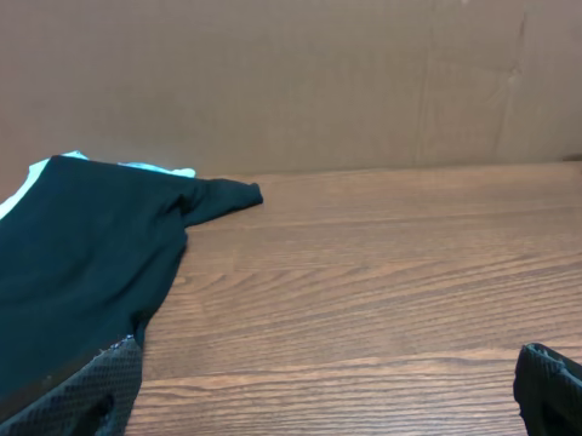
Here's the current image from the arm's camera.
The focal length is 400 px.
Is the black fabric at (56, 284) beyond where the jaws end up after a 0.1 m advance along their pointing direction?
yes
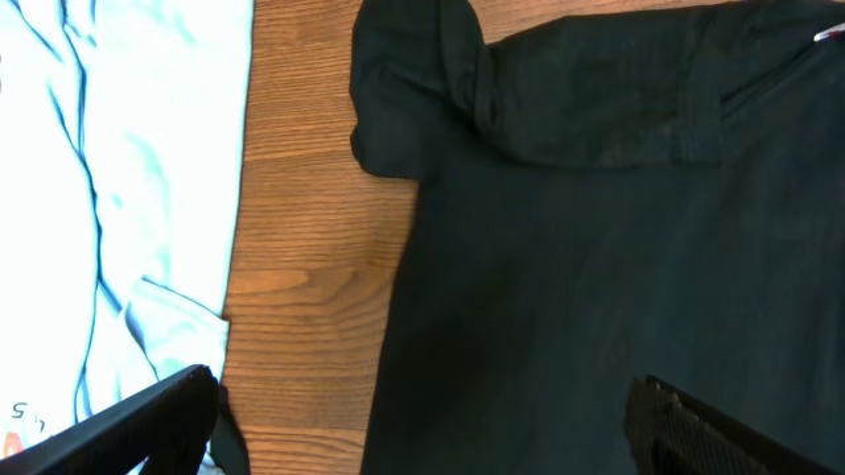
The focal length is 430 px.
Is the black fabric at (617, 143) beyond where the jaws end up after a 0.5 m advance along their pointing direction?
no
